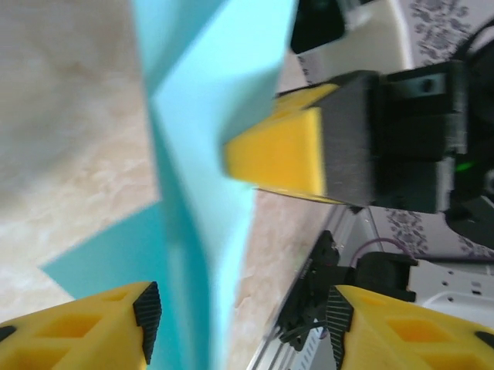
The straight-line distance between the gripper tips and the thin turquoise paper sheet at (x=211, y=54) is 9 centimeters.
